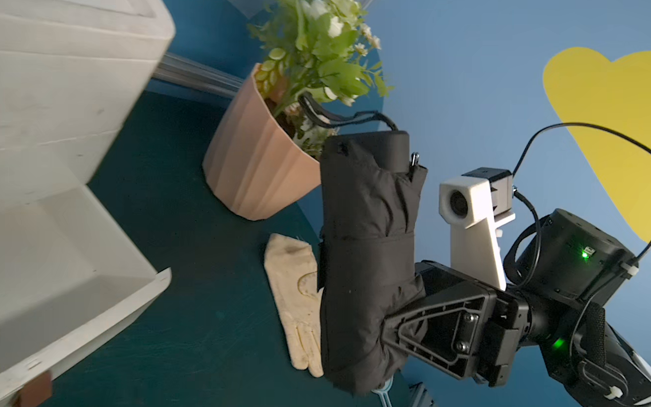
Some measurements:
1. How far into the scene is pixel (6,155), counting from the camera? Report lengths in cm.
About 23.2 cm
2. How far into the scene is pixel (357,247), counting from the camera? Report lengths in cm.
About 20.5 cm
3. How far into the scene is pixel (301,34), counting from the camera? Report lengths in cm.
About 44.9 cm
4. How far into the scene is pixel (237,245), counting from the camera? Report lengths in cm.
About 53.2 cm
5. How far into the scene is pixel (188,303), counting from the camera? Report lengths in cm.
About 42.4 cm
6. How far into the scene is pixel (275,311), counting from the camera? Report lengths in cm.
About 51.6 cm
